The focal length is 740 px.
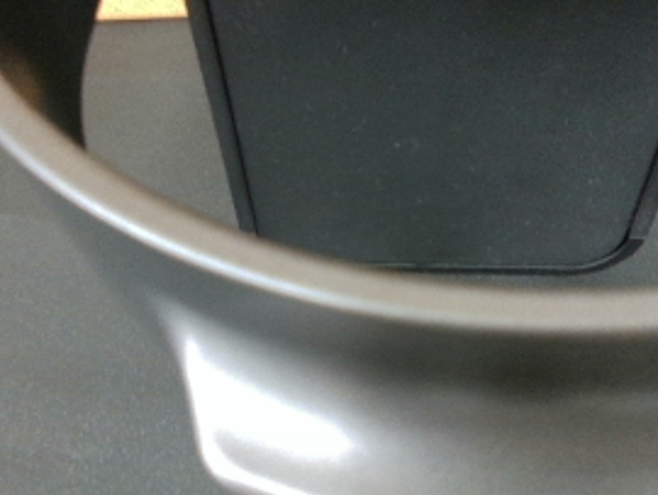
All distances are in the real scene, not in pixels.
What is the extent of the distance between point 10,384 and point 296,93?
0.737ft

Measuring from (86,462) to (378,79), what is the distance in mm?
217

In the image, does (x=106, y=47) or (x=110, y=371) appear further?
(x=106, y=47)

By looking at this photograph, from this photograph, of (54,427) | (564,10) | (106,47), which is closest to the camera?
(564,10)

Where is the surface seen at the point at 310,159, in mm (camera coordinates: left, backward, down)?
(5, -203, -24)

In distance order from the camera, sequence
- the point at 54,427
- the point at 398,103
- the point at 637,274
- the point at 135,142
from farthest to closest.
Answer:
1. the point at 135,142
2. the point at 637,274
3. the point at 54,427
4. the point at 398,103

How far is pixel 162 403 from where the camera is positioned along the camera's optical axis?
33.0 centimetres

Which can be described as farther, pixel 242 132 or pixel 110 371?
pixel 110 371

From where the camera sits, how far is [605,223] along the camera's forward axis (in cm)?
21.2

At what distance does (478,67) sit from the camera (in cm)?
17.7

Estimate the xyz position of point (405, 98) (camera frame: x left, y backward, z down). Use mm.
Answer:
(-19, -185, -37)

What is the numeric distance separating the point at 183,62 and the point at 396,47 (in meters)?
0.35

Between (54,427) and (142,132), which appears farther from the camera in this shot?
(142,132)

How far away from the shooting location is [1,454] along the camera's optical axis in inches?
12.40

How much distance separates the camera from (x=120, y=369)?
34.2 centimetres

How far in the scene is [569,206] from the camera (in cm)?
20.8

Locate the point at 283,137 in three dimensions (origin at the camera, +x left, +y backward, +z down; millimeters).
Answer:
(12, -198, -29)

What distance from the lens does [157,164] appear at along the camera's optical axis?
1.426ft

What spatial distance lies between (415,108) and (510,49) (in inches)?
1.06

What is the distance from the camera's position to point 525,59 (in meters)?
0.17

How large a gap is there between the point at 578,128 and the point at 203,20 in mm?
96

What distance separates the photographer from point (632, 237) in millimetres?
216

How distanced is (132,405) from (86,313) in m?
0.06
